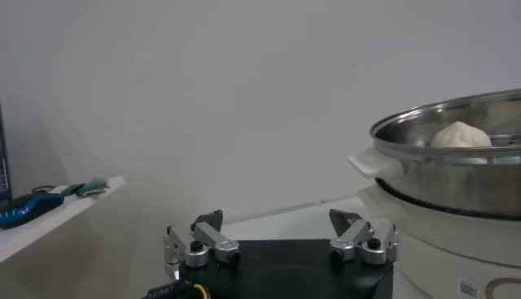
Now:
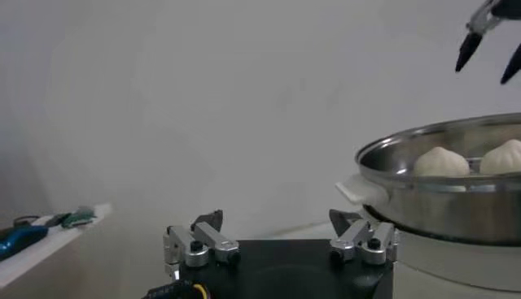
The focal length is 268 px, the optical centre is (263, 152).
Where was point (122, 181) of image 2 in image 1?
[134, 154]
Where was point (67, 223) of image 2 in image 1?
[81, 192]
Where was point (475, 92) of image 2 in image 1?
[504, 66]
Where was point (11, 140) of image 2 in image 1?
[28, 112]
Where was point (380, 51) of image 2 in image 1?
[401, 21]
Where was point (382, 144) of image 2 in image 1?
[399, 119]
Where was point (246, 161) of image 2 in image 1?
[257, 136]
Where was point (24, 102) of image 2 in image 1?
[38, 74]
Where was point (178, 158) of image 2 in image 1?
[189, 133]
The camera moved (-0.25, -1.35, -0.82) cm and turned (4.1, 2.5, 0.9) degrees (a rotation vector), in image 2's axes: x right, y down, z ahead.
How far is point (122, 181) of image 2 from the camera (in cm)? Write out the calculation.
Same point in image 1: (134, 154)
Lens distortion: small
With the camera's turn undone = (134, 154) rotated by (-4.1, -2.5, -0.9) degrees = (119, 176)
Shift in y = 176 - 181 = -5 px, too small to triangulate
Estimated depth: about 66.7 cm
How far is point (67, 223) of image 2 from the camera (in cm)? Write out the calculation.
Same point in image 1: (81, 192)
Lens distortion: small
With the camera's turn undone = (81, 192) rotated by (-4.1, -2.5, -0.9) degrees = (61, 217)
Shift in x = 61 - 67 = -6 px, too small to triangulate
Estimated depth: about 46.9 cm
